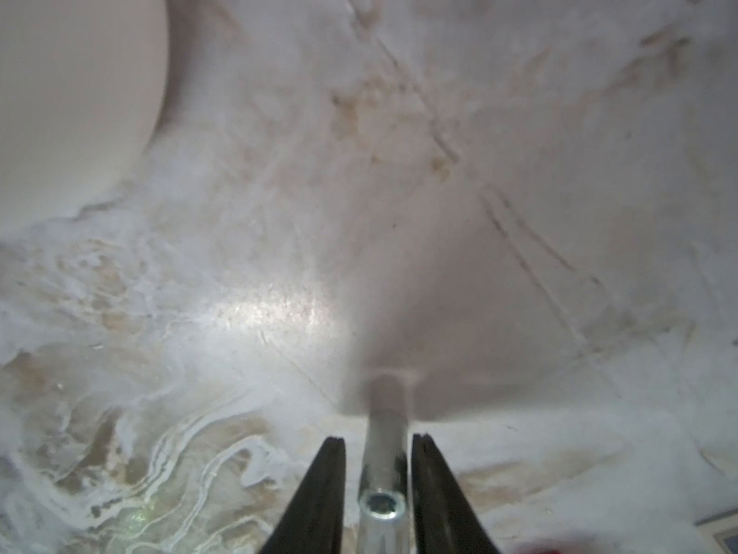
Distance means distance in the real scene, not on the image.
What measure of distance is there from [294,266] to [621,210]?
0.263 feet

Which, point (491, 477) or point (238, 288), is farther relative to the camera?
point (491, 477)

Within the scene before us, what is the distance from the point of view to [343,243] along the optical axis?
0.08 metres

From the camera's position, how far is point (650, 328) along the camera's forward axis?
0.08 m

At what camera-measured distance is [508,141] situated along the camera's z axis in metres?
0.07

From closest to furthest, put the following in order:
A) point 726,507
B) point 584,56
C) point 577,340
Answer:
point 584,56 < point 577,340 < point 726,507

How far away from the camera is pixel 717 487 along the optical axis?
10.2 centimetres

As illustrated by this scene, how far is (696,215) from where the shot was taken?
6.8cm

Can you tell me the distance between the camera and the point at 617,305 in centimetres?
7.9

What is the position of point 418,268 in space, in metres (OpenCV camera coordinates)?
(0.013, -0.002, 0.081)

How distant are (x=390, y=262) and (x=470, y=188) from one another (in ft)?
0.08

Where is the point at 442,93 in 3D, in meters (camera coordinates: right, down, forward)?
(0.015, -0.036, 0.064)

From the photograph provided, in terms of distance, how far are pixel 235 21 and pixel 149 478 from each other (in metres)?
0.16

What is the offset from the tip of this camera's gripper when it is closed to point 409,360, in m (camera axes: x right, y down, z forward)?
(0.008, -0.027, -0.002)

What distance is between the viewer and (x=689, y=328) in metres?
0.08

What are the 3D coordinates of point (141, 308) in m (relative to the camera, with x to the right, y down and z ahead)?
(-0.068, 0.009, 0.096)

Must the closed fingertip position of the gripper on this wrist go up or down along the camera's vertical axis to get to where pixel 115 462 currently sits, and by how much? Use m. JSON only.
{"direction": "down", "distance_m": 0.020}

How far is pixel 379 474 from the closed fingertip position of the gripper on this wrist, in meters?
0.01

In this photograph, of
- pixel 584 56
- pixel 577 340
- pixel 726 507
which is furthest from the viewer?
pixel 726 507

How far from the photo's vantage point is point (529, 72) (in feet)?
0.20

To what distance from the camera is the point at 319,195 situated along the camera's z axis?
7.6 centimetres

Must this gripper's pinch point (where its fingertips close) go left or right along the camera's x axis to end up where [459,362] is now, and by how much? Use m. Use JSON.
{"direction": "right", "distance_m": 0.023}

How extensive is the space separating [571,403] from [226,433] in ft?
0.39

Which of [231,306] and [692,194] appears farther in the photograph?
[231,306]

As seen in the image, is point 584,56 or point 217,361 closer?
point 584,56

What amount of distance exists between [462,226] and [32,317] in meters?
0.13

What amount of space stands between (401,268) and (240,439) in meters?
0.09
